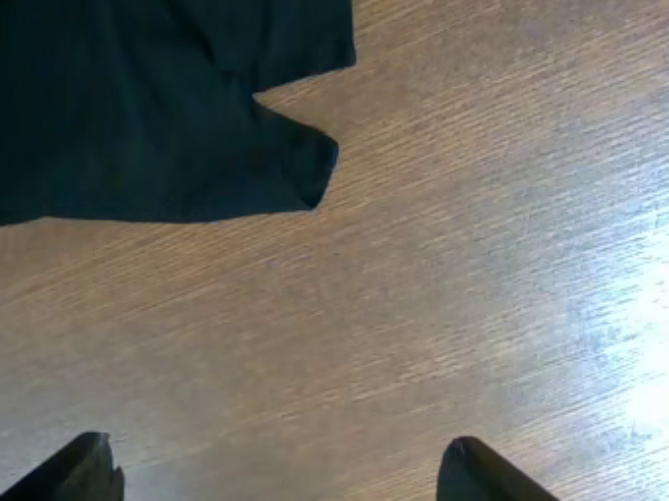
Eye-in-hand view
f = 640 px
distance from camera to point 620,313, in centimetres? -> About 29.6 centimetres
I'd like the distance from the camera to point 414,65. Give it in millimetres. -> About 270 millimetres
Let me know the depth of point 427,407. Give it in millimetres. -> About 311 millimetres
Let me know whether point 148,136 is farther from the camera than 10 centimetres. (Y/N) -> Y
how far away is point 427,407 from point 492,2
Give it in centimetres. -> About 18.3 centimetres
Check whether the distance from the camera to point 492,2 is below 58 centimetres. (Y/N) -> Y
